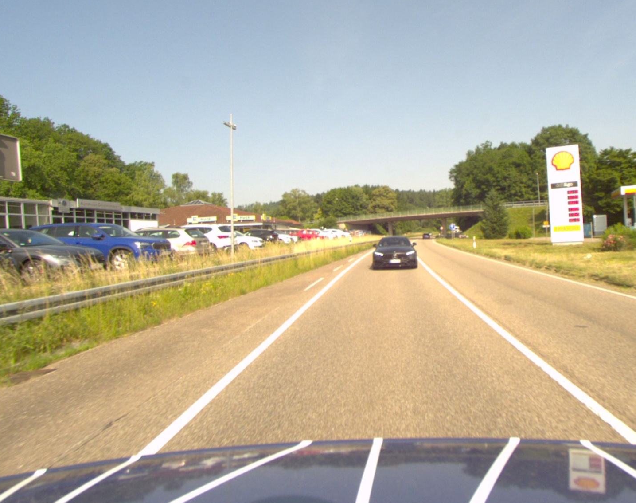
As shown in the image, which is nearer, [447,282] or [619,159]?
[447,282]

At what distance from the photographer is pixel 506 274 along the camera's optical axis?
42.4 feet

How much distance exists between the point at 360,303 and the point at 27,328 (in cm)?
615

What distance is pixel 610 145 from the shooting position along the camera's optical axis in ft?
196

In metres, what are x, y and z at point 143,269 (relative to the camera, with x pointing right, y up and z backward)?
(-4.62, -0.46, -11.95)

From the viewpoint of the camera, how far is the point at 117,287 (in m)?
9.14

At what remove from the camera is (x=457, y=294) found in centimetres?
933

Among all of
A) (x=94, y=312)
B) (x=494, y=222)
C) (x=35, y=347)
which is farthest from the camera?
(x=494, y=222)

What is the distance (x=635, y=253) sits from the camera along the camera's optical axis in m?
13.7

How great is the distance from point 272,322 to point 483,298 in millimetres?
4642

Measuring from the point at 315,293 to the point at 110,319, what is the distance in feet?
17.1

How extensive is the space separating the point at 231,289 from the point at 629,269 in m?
11.7

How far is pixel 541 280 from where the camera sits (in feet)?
37.5

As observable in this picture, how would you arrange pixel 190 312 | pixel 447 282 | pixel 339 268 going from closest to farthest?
pixel 190 312 → pixel 447 282 → pixel 339 268

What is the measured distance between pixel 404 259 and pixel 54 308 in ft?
45.1

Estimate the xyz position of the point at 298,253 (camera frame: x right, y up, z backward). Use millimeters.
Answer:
(-827, -48, -21032)

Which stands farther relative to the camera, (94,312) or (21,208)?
(21,208)

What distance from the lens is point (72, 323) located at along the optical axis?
7.53 metres

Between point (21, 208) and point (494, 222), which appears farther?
point (494, 222)

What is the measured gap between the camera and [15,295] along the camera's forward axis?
7.09 metres

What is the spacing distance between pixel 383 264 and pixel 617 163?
217 ft

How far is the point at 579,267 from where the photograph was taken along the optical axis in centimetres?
1214

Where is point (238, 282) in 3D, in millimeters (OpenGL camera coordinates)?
(-2354, -960, -13299)
